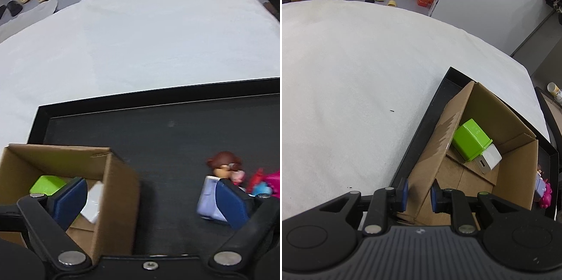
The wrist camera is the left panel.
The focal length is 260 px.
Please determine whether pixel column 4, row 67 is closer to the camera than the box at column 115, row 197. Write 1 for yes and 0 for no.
0
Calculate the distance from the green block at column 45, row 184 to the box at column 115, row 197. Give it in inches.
4.2
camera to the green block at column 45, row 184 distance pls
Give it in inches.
12.1
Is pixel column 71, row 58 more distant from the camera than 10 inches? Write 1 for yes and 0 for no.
1
